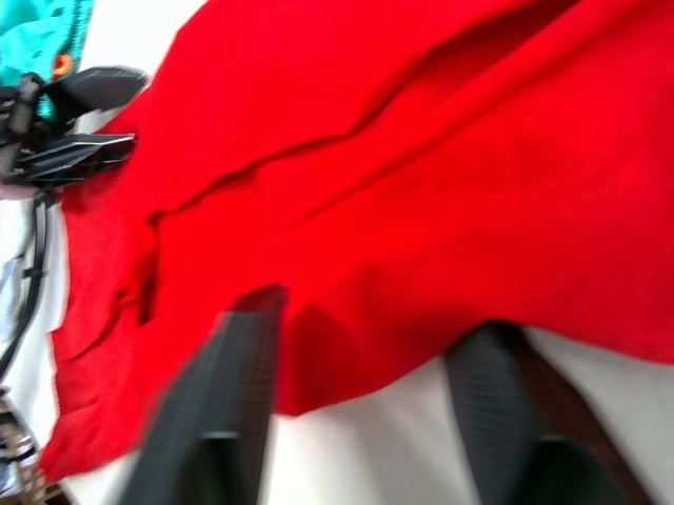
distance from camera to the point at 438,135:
0.089 metres
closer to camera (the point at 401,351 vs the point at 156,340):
the point at 401,351
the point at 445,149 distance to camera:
0.088 metres
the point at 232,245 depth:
0.145 metres
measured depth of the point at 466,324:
0.069 metres
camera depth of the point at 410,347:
0.083 metres
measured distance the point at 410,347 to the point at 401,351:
0.003 metres
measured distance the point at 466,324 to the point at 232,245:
0.096 metres
